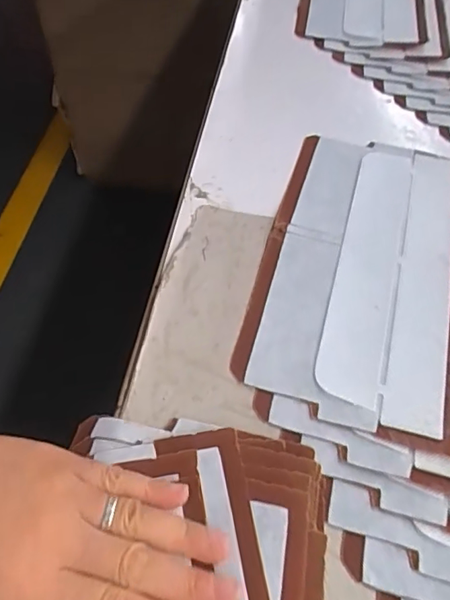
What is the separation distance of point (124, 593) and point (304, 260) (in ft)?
0.699

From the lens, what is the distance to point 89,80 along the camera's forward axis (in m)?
1.332

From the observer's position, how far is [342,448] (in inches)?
10.91

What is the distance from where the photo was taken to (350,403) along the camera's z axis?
0.948ft

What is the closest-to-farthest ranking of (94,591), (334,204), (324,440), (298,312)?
1. (94,591)
2. (324,440)
3. (298,312)
4. (334,204)

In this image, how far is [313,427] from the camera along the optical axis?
0.929 ft

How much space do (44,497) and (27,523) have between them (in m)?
0.012

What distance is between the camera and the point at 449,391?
0.952 ft

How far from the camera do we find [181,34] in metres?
1.089

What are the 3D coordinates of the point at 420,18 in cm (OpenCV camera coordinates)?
(18.4, -26.5, 49.3)

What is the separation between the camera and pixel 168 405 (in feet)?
0.944

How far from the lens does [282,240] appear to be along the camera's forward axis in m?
0.353

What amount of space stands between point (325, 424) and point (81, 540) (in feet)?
0.435

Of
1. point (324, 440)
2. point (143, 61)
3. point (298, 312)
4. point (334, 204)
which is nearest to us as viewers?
point (324, 440)

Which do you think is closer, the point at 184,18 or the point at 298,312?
the point at 298,312

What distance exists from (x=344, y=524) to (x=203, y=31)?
3.410 ft

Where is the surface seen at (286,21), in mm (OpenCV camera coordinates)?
(60, -272, 507)

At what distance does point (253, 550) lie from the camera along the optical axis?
9.56 inches

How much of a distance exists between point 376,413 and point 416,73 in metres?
0.325

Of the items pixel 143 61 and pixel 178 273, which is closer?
pixel 178 273

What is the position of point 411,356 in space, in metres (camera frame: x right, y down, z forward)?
(0.105, 0.032, 0.305)

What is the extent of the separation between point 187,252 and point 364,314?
0.118 metres

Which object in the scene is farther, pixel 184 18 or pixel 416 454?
pixel 184 18
